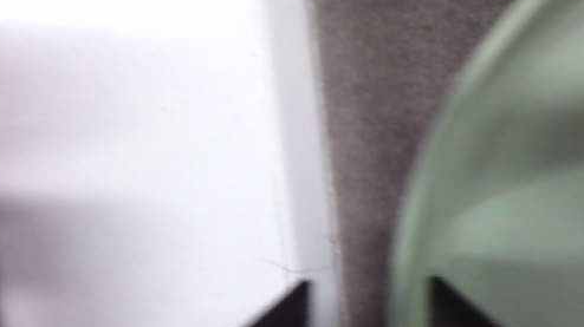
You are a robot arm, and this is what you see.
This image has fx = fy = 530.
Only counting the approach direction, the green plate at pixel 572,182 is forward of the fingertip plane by 5.9 cm.
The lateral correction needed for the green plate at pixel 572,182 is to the right.
